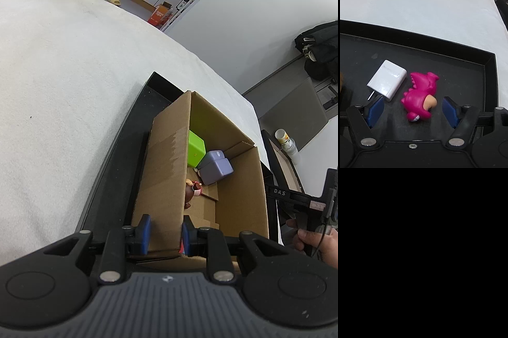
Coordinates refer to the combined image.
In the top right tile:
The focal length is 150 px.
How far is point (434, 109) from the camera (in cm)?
20.1
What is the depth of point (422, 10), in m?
0.327
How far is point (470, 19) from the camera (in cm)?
32.2
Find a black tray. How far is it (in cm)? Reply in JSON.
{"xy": [469, 75], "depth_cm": 23.4}
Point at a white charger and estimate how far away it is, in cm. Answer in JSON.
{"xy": [387, 81], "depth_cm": 19.8}
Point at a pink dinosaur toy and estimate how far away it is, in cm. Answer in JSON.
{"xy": [420, 97], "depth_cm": 17.8}
